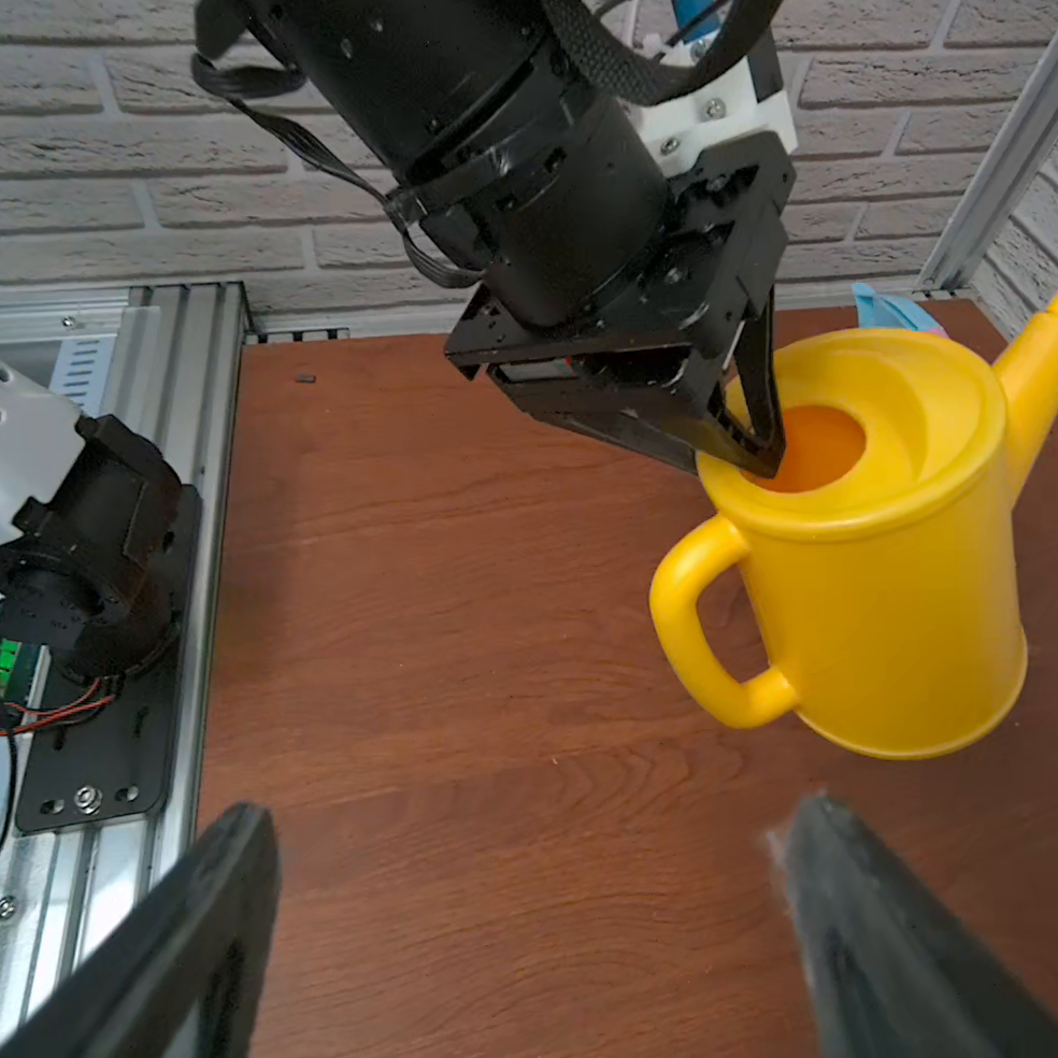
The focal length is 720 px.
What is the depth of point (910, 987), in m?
0.074
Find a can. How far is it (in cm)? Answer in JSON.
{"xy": [873, 581], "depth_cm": 21.2}
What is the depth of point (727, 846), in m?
0.397
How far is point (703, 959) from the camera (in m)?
0.363
